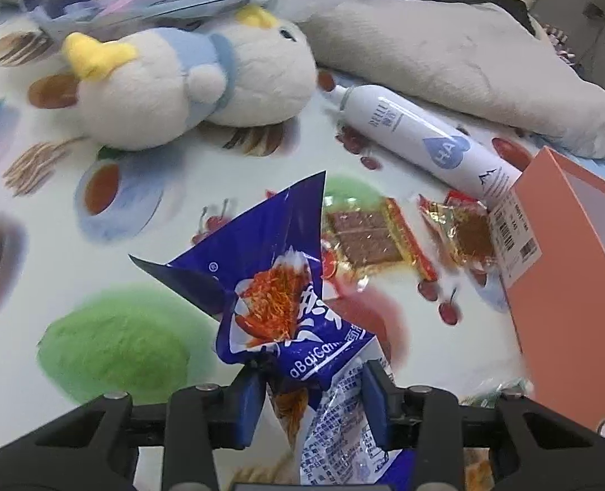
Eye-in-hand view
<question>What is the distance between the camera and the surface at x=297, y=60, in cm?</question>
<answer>34.0 cm</answer>
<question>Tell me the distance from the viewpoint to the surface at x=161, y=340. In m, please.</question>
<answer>0.236 m</answer>
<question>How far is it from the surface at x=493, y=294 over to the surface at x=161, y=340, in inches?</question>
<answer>11.6 in</answer>
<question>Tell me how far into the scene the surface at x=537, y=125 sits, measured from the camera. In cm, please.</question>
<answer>58.6 cm</answer>
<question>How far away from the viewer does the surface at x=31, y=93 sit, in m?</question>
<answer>0.331 m</answer>
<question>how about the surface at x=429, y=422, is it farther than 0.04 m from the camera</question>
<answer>Yes</answer>
